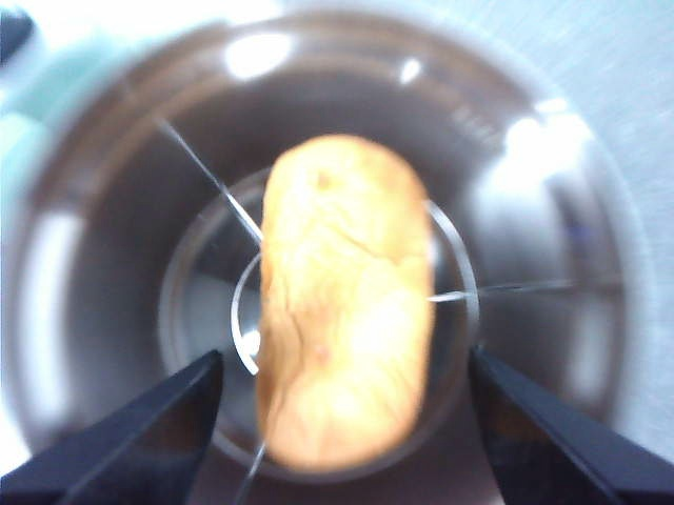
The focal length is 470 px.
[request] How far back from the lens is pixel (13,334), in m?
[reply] 0.114
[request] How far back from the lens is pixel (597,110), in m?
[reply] 0.281
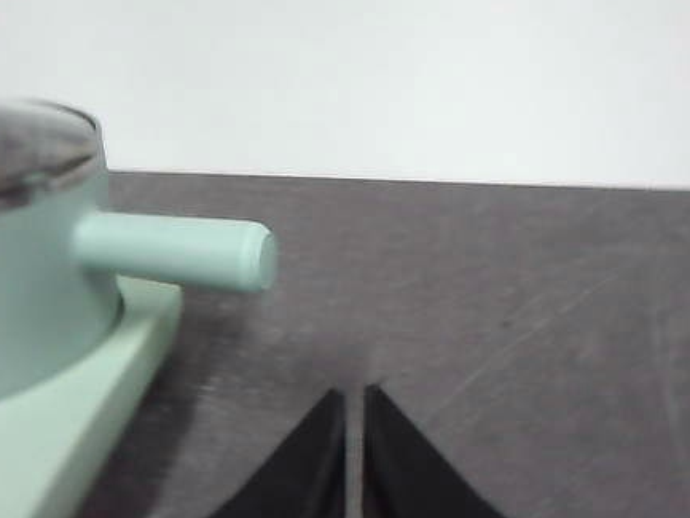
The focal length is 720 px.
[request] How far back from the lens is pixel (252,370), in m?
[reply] 0.424
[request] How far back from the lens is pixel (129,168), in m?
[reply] 0.772
